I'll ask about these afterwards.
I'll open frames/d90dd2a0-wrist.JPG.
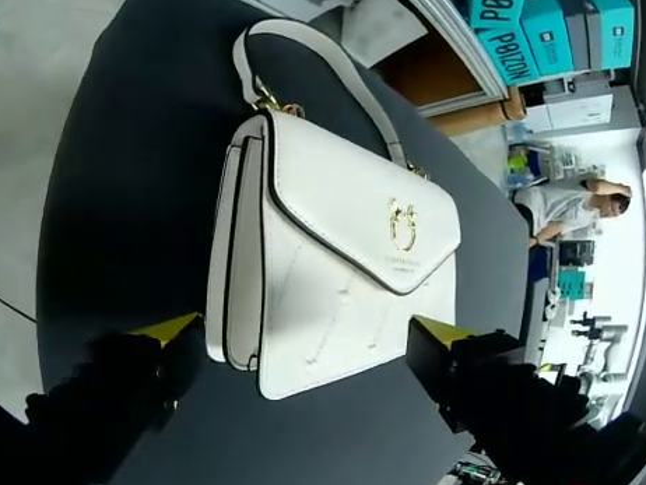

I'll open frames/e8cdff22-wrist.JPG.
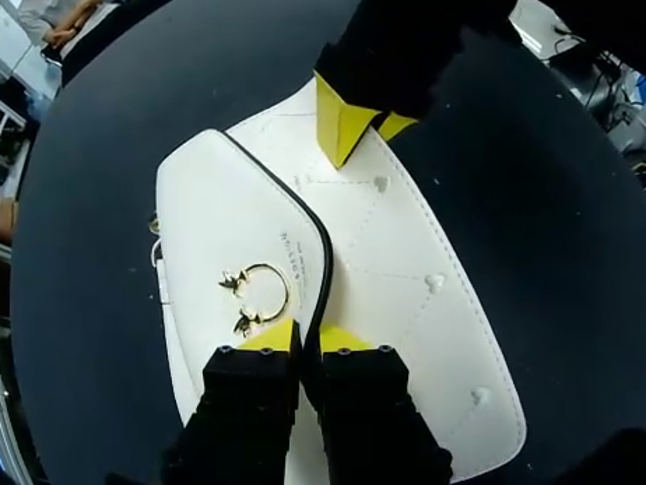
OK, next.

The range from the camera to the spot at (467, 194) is 15.8 centimeters.
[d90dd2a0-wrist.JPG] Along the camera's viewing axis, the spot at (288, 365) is 11.5 centimeters out.
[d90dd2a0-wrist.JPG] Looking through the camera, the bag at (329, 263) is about 13.2 centimeters away.
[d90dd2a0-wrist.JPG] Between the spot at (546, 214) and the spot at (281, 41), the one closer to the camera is the spot at (281, 41).
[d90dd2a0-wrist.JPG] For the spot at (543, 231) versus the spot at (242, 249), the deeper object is the spot at (543, 231).
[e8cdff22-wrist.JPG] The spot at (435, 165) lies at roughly 16.7 centimeters from the camera.
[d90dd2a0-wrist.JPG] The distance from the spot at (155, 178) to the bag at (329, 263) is 10.1 centimeters.
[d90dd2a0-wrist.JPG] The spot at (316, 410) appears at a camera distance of 21.8 centimeters.
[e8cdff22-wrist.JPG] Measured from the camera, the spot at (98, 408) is 16.6 centimeters away.
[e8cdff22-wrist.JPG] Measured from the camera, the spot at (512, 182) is 15.3 centimeters away.
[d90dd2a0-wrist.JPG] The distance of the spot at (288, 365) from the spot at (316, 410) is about 13.5 centimeters.
